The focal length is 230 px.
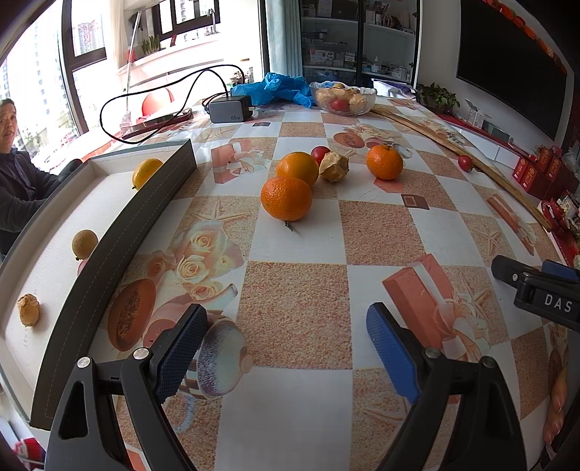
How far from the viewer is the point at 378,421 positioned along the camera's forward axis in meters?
0.073

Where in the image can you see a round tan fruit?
[85,244]

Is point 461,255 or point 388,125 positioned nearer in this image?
point 461,255

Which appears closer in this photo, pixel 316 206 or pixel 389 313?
pixel 389 313

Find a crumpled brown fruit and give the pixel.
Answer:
(29, 309)

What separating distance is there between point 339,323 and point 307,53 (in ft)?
6.118

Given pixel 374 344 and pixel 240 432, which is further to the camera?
pixel 374 344

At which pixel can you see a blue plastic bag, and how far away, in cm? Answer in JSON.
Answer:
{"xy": [276, 87], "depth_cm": 35.4}

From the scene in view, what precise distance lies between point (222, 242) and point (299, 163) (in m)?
0.083

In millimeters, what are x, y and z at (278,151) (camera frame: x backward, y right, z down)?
(-243, -13, -95)

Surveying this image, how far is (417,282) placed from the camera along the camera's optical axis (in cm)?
12.7

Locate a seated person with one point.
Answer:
(15, 172)

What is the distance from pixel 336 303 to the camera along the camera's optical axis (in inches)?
4.73

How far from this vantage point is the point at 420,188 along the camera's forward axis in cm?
19.7

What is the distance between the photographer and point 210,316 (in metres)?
0.115

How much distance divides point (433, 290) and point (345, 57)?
6.158 feet

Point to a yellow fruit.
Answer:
(146, 173)

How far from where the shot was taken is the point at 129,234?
0.450 feet

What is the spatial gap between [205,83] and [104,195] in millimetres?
1621

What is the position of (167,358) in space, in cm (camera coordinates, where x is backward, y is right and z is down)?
(-6.4, -4.4, 4.4)

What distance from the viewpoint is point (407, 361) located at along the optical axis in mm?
64

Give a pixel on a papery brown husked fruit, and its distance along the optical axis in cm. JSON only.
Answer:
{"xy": [334, 166], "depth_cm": 18.0}

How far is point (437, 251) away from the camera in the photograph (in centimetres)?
14.3
